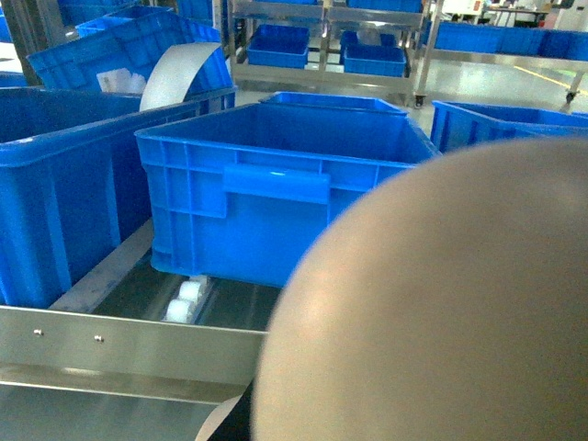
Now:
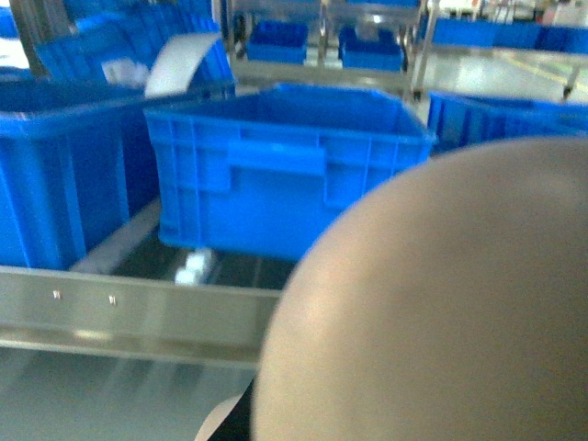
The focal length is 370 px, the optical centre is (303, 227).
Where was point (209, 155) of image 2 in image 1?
[203, 178]
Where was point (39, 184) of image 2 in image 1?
[19, 214]
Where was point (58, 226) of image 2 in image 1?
[40, 257]
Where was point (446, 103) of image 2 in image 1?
[451, 113]
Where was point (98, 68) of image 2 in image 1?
[93, 77]
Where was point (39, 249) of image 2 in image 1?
[19, 283]
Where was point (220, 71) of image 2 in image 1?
[220, 79]
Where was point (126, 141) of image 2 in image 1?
[116, 162]
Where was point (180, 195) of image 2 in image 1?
[173, 220]
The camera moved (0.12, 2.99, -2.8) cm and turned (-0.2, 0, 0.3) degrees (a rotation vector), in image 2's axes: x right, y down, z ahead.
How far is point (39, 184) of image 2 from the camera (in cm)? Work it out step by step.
In image 1: (19, 214)
Lens distortion: small
With the camera's turn undone = (19, 214) rotated by (0.2, 0, -0.3) degrees = (19, 214)
Parallax in y = 214 − 184 = 30 px
Pixels from centre = 214 − 227 = -13 px
Depth = (focal length × move down − pixels from centre × move ahead) ÷ parallax = (370 × 2.99 − (-13) × (-2.8)) ÷ 30 = (1106.3 − 36.4) ÷ 30 = 1069.9 ÷ 30 = 35.7 cm
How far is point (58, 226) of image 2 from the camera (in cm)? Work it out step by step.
In image 1: (40, 257)
Lens distortion: small
With the camera's turn undone = (40, 257) rotated by (0.2, 0, -0.3) degrees = (40, 257)
Parallax in y = 257 − 226 = 31 px
Pixels from centre = 257 − 227 = 30 px
Depth = (focal length × move down − pixels from centre × move ahead) ÷ parallax = (370 × 2.99 − 30 × (-2.8)) ÷ 31 = (1106.3 − (-84)) ÷ 31 = 1190.3 ÷ 31 = 38.4 cm
